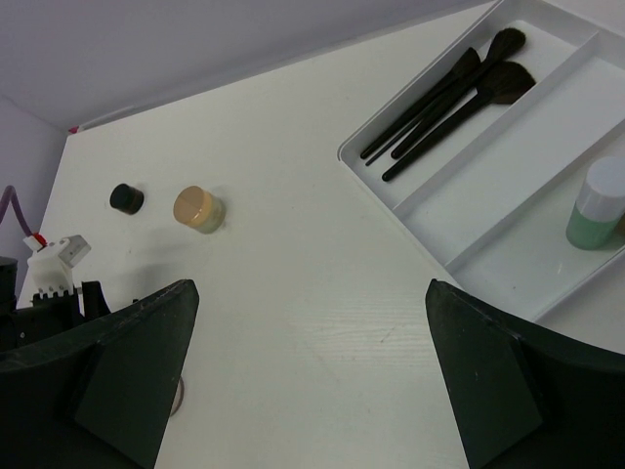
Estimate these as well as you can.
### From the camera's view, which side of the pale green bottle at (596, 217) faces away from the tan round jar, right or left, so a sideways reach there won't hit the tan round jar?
Right.

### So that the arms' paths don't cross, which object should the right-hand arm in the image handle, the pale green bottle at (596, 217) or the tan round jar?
The pale green bottle.

